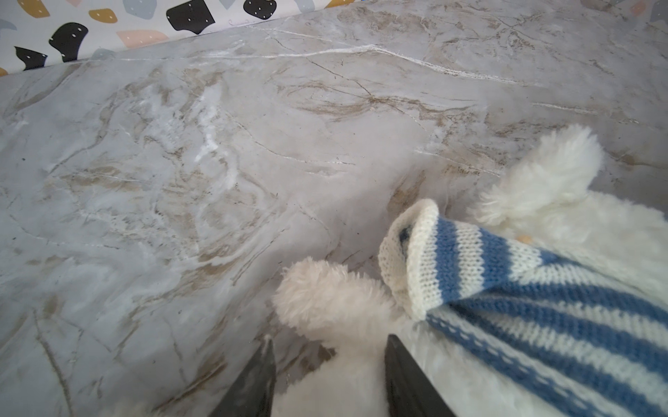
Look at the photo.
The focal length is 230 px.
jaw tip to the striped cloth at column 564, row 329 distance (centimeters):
9.0
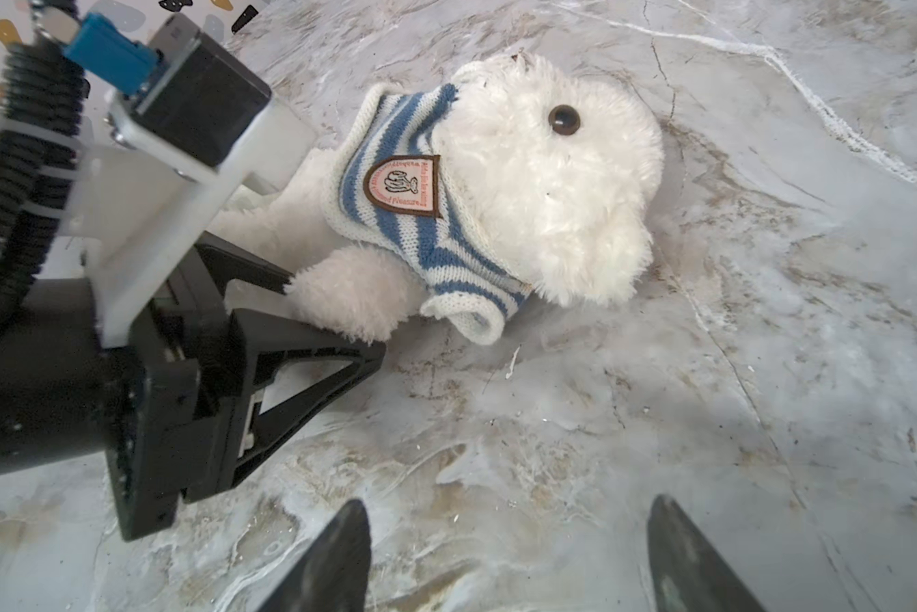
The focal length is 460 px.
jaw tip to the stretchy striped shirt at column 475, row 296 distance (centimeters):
12.9
